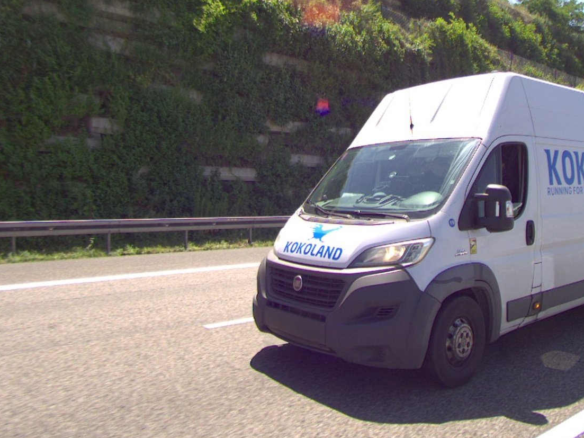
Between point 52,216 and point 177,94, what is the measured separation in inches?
217

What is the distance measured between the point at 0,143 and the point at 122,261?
5.83 m

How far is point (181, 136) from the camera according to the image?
55.3 ft

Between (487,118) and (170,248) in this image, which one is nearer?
(487,118)

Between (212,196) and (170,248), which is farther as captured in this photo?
(212,196)

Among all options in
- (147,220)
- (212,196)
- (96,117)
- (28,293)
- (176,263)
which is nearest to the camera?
(28,293)

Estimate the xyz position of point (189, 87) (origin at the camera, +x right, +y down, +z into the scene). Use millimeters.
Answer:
(-3358, -4212, 17510)

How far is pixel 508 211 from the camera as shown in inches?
170

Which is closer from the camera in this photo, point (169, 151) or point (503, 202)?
point (503, 202)

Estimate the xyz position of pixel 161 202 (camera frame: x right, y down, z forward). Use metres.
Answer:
(-3.96, -0.51, 16.38)

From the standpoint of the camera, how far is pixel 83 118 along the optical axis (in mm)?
16186

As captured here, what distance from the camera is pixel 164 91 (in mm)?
16924

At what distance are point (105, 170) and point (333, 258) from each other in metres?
12.0

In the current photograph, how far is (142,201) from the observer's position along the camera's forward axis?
16008 mm

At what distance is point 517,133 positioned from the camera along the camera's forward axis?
468cm

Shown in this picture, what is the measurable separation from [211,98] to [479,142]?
556 inches

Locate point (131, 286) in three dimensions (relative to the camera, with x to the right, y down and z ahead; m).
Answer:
(-2.45, 0.99, 8.26)

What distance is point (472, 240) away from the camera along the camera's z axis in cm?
422

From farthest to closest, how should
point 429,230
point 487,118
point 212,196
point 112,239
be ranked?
point 212,196 → point 112,239 → point 487,118 → point 429,230

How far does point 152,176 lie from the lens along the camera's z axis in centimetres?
1629

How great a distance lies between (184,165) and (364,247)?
12.9m

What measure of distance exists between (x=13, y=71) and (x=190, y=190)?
569 centimetres

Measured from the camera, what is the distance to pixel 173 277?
9180 millimetres
